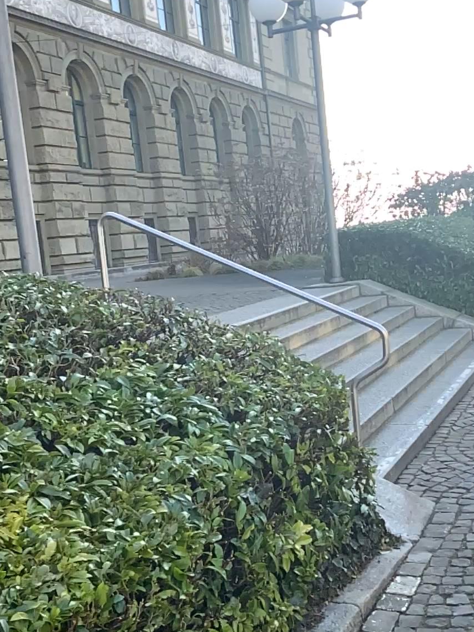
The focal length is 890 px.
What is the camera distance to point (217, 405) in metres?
3.57

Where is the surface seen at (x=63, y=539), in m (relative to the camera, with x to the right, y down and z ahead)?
(-0.45, 0.57, 2.31)

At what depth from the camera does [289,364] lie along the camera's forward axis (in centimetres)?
426

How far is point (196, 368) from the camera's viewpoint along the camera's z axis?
3.80 metres

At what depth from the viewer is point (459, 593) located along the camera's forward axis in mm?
3731

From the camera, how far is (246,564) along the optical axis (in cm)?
301

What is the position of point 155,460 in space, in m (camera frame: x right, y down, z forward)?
(-0.27, 0.47, 2.92)

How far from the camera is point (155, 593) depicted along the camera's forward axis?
2447 millimetres

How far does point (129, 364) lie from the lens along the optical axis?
3.55 metres

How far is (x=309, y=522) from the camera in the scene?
11.6 feet

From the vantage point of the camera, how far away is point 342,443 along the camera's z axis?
165 inches
